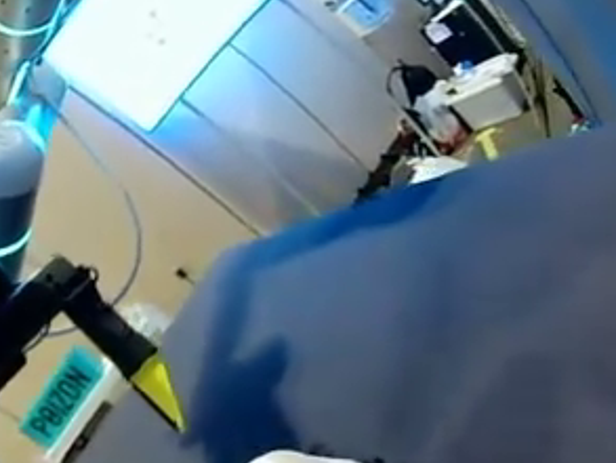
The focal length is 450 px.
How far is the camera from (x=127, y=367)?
0.635 ft

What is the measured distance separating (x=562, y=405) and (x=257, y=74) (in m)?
2.495

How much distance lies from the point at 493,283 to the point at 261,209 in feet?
6.867

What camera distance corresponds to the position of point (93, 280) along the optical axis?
0.211m

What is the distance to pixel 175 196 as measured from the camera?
2142mm

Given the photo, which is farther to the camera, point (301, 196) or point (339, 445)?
point (301, 196)

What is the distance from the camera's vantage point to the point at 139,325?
1.587 metres

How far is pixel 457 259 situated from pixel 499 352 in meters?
0.115

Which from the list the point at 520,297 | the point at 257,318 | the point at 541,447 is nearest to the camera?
the point at 541,447

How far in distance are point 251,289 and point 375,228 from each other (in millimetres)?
275

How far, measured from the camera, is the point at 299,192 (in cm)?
248.6

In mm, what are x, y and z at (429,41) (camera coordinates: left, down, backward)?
(-747, -1122, -2370)

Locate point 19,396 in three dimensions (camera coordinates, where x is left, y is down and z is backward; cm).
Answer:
(150.0, 82.4, -185.4)

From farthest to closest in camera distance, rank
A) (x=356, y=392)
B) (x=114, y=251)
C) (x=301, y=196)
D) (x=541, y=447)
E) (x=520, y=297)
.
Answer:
1. (x=301, y=196)
2. (x=114, y=251)
3. (x=356, y=392)
4. (x=520, y=297)
5. (x=541, y=447)

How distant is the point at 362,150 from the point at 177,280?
139.6 cm

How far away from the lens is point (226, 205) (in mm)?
2263

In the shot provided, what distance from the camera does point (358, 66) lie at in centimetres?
280.9

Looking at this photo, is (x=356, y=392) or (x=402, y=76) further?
(x=402, y=76)

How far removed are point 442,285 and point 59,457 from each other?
1.659m

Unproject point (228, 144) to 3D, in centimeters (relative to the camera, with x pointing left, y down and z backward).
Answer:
(40.2, -46.9, -230.8)

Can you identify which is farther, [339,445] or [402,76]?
[402,76]

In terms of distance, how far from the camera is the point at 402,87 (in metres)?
2.701

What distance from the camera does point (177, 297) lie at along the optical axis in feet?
6.852
